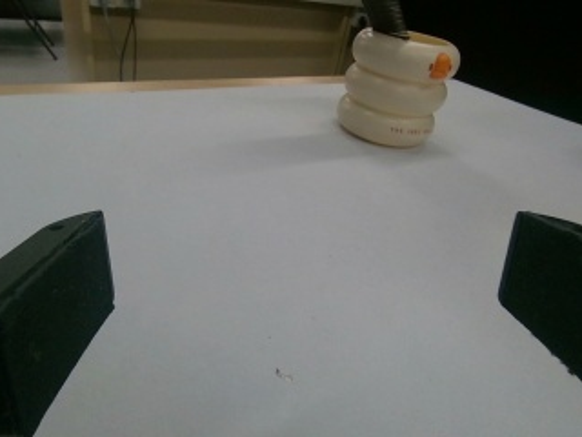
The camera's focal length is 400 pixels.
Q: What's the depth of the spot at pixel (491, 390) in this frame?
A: about 7.5 inches
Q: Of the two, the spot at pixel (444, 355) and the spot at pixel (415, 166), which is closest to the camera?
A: the spot at pixel (444, 355)
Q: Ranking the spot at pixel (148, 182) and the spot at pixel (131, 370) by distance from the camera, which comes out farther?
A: the spot at pixel (148, 182)
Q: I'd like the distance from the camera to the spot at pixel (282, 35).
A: about 70.9 inches
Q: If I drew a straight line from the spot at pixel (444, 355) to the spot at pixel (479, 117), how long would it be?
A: about 18.1 inches
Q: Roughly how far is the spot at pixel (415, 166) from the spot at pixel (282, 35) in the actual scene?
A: about 63.9 inches
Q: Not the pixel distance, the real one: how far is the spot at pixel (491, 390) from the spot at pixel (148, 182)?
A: about 9.6 inches
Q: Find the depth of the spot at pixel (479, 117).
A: about 22.3 inches
